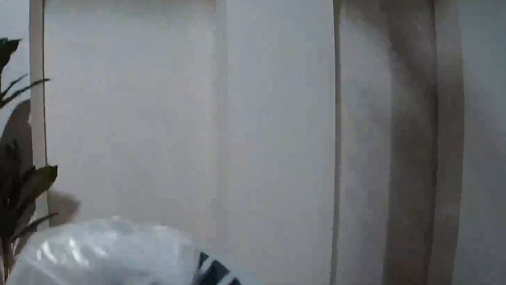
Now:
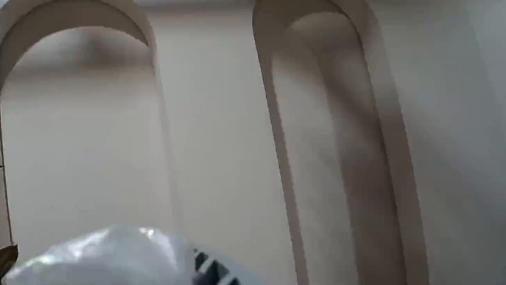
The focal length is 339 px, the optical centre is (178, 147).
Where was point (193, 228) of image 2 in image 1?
[237, 174]
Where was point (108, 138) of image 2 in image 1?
[157, 65]
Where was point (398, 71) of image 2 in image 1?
[467, 41]
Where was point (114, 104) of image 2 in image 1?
[167, 28]
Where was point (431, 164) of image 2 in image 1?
[480, 143]
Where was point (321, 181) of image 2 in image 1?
[369, 141]
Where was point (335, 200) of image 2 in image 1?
[379, 163]
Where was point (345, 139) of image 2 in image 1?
[401, 102]
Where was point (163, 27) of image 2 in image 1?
out of view
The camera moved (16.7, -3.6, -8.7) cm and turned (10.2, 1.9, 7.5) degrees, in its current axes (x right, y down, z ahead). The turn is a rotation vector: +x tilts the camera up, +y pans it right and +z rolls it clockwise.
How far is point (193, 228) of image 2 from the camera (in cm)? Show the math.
Match in image 1: (237, 174)
Lens distortion: small
Without the rotation = (237, 174) rotated by (-10.2, -1.9, -7.5) degrees = (234, 228)
Shift in x = 234 - 193 = 41 px
Pixels from centre = 234 - 178 = 56 px
Depth = (focal length * move right - pixels from centre * move ahead) / shift = (339 * 16.7 - 56 * (-8.7)) / 41 = (5661.3 - (-487.2)) / 41 = 6148.5 / 41 = 150.0 cm
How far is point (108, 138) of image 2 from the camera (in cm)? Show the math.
Match in image 1: (157, 65)
Lens distortion: small
Without the rotation = (157, 65) rotated by (-10.2, -1.9, -7.5) degrees = (140, 131)
Shift in x = 140 - 108 = 32 px
Pixels from centre = 140 - 178 = -38 px
Depth = (focal length * move right - pixels from centre * move ahead) / shift = (339 * 16.7 - (-38) * (-8.7)) / 32 = (5661.3 - 330.6) / 32 = 5330.7 / 32 = 166.6 cm
